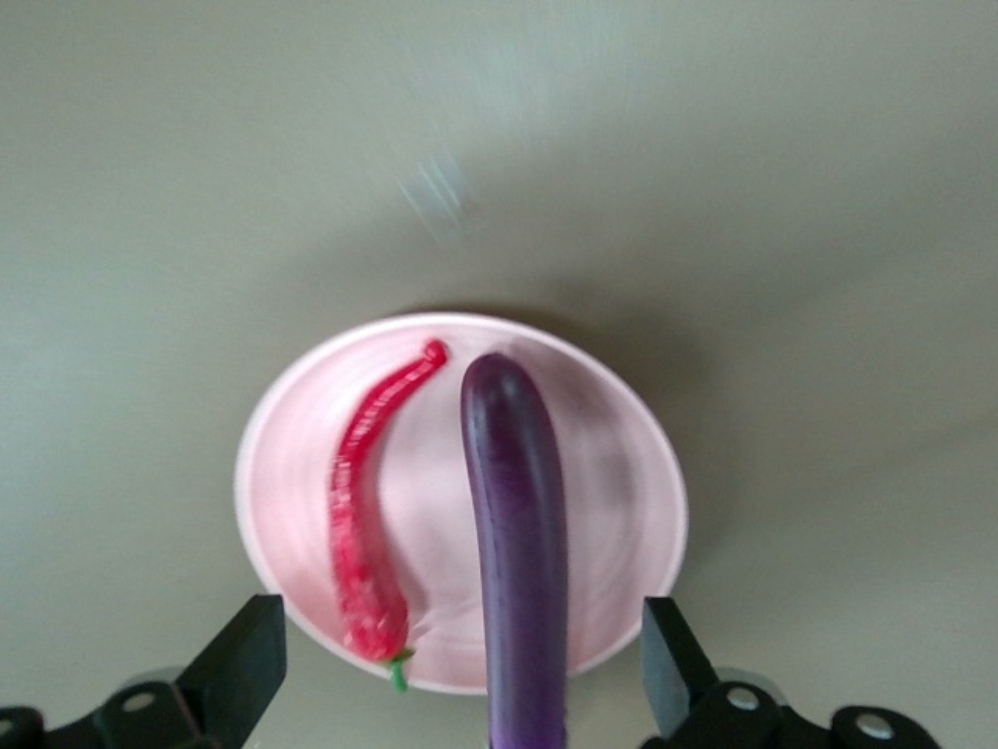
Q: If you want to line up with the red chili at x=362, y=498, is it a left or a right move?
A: Left.
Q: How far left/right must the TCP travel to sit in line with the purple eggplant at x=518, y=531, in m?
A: Right: 0.016 m.
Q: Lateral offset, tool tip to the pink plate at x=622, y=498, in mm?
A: Right: 63 mm.
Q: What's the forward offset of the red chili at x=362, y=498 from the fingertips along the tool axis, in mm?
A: ~110 mm.
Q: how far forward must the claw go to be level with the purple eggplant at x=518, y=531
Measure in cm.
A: ~8.0 cm.
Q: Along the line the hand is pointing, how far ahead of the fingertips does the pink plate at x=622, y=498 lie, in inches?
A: ~4.2 in.
